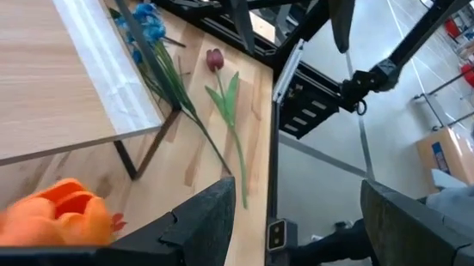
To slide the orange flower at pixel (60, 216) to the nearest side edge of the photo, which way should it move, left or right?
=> Left.
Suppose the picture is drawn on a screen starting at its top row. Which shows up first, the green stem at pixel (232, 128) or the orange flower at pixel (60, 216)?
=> The green stem.
